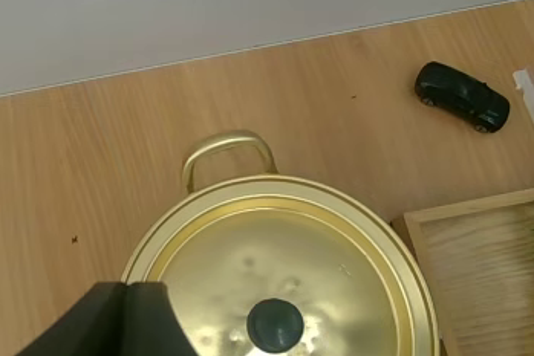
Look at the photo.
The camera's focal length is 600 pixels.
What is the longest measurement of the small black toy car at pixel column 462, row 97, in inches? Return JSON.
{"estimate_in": 2.7}

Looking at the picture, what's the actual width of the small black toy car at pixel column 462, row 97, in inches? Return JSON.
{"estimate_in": 1.2}

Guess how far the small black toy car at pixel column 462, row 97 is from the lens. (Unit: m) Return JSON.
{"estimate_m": 0.413}

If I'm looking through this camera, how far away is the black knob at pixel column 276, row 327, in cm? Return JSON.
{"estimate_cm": 29.2}

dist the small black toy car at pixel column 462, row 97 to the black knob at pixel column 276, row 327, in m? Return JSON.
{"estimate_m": 0.228}

